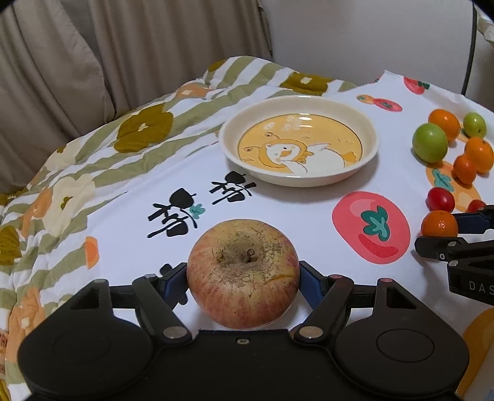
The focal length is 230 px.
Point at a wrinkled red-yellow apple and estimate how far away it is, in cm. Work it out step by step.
Location: (242, 266)
Endpoints: (188, 281), (298, 266)
Apparent size = sqrt((298 - 188)^2 + (281 - 266)^2) = 111 px
Real size: about 6.2 cm
Depth = focal length * real size / apparent size = 230 * 6.2 / 111 = 12.8 cm
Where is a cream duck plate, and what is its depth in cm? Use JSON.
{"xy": [299, 139], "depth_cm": 28.3}
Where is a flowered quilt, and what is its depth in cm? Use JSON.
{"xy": [48, 255], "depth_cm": 50.5}
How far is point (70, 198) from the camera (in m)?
0.62
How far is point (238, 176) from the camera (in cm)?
26.6
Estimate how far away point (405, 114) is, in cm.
30.9
